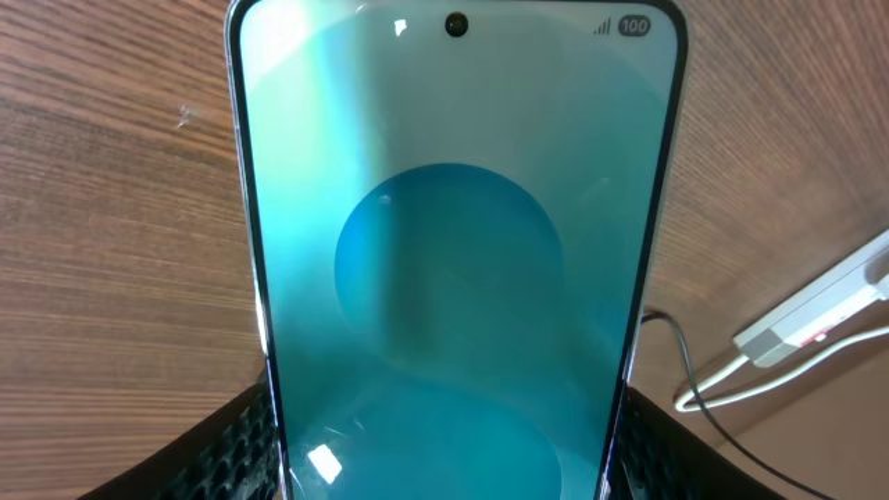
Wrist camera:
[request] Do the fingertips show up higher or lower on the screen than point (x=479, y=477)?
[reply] higher
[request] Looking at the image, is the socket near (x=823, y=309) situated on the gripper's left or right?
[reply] right
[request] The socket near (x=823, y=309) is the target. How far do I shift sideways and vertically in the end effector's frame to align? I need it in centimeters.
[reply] 28.7 to the right and 11.6 down
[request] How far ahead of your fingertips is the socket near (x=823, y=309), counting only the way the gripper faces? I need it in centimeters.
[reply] 21.5
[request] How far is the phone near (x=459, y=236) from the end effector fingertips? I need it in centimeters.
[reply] 4.1
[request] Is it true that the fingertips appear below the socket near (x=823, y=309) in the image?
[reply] yes
